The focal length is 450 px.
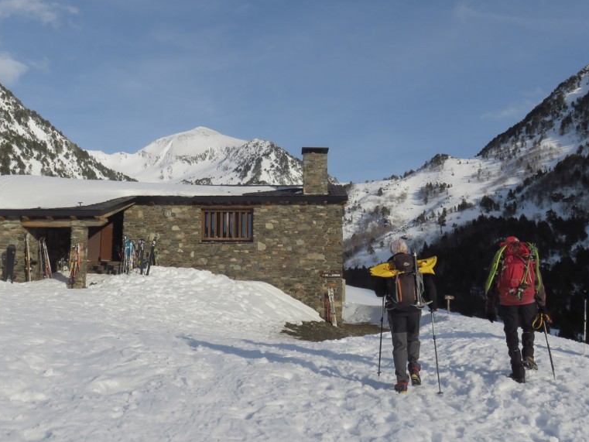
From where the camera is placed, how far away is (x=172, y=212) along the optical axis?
17.8m

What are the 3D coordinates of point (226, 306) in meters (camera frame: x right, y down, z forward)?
(-2.11, 2.68, 14.12)

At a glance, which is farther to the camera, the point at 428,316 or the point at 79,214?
the point at 428,316

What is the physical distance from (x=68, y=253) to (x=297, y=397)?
16913mm

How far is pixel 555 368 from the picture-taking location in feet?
20.2

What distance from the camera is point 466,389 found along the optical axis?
5586 mm

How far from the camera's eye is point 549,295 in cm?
3473

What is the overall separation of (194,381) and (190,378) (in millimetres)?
109

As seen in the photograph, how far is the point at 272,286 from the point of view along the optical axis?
56.4ft

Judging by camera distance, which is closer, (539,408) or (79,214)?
(539,408)

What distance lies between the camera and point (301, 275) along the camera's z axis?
56.8 feet

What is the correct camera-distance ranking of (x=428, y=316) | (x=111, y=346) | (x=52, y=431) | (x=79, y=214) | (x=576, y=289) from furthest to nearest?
(x=576, y=289) > (x=428, y=316) > (x=79, y=214) > (x=111, y=346) > (x=52, y=431)

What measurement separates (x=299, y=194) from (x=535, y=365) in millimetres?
12486

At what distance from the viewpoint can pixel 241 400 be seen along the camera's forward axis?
545 centimetres

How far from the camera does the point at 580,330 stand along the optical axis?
2738cm

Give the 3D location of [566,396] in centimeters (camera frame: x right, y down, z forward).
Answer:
(320, 206, 511)

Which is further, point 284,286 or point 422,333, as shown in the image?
point 284,286

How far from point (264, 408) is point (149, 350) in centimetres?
315

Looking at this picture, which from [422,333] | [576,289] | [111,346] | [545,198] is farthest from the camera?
[545,198]

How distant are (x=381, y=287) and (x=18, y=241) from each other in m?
15.2

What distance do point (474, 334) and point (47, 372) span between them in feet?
25.7

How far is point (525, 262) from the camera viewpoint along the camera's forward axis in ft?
18.9

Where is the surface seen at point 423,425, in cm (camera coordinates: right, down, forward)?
(136, 215, 463)
